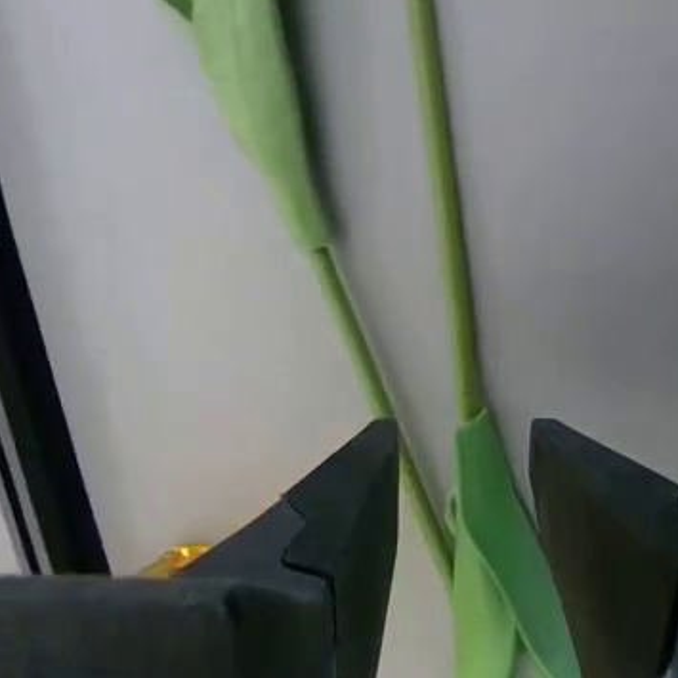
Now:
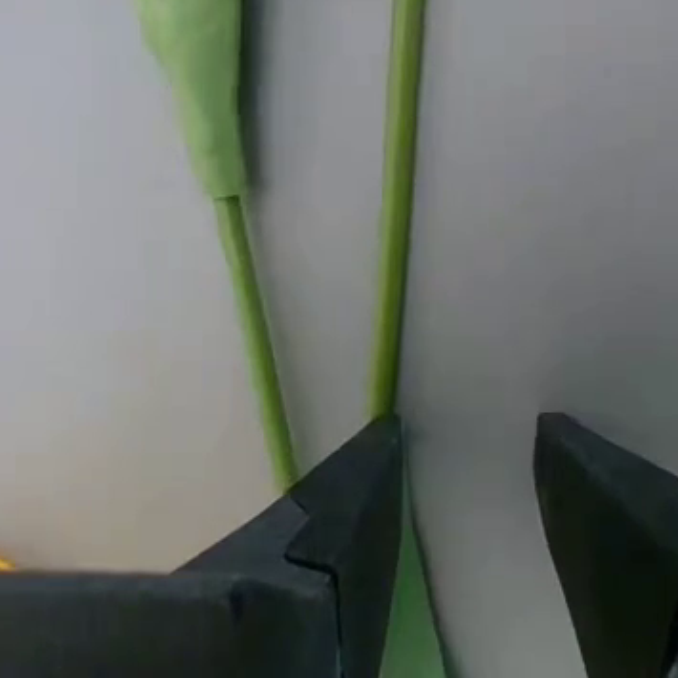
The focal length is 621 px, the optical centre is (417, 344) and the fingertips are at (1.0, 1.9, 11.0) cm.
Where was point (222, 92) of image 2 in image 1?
[298, 172]
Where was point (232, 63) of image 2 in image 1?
[301, 150]
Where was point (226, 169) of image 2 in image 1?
[310, 229]
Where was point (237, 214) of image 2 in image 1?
[328, 261]
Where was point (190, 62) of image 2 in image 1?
[269, 158]
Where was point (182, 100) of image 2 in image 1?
[269, 185]
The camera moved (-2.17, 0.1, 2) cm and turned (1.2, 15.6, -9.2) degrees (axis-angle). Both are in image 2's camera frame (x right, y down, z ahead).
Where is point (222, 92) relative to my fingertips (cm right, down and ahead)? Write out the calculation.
Match in image 1: (298, 172)
Lens distortion: small
Without the rotation = (298, 172) rotated by (-1.2, -15.6, 9.2) degrees = (142, 139)
Parallax in x = 142 - 222 = -80 px
Pixels from centre = 142 - 417 = -275 px
Depth = (focal length × move right - pixels from centre × move ahead) / parallax = (621 × (-2.17) - (-275) × 2) / (-80) = (-1347.57 - (-550)) / (-80) = -797.57 / (-80) = 10.0 cm
Right of the camera = (x - centre x) × depth / focal length = (222 - 417) × 10.0 / 621 = -3.1 cm
Down from the camera = (y - centre y) × depth / focal length = (92 - 344) × 10.0 / 621 = -4.1 cm
From the fingertips = (right, down, depth) - fingertips = (-3.1, -4.1, 10.0) - (1.0, 1.9, 11.0) = (-4.1, -6.0, -1.0) cm
Between the fingers? no
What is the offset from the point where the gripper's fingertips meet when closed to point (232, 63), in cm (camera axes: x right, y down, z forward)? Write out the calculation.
Match in image 1: (301, 150)
Lens distortion: small
Without the rotation = (301, 150) rotated by (-1.2, -15.6, 9.2) degrees = (150, 116)
Parallax in x = 150 - 232 = -82 px
Pixels from centre = 150 - 417 = -267 px
Depth = (focal length × move right - pixels from centre × move ahead) / parallax = (621 × (-2.17) - (-267) × 2) / (-82) = (-1347.57 - (-534)) / (-82) = -813.57 / (-82) = 9.9 cm
Right of the camera = (x - centre x) × depth / focal length = (232 - 417) × 9.9 / 621 = -2.9 cm
Down from the camera = (y - centre y) × depth / focal length = (63 - 344) × 9.9 / 621 = -4.5 cm
From the fingertips = (right, down, depth) - fingertips = (-2.9, -4.5, 9.9) - (1.0, 1.9, 11.0) = (-3.9, -6.4, -1.1) cm
Between the fingers? no
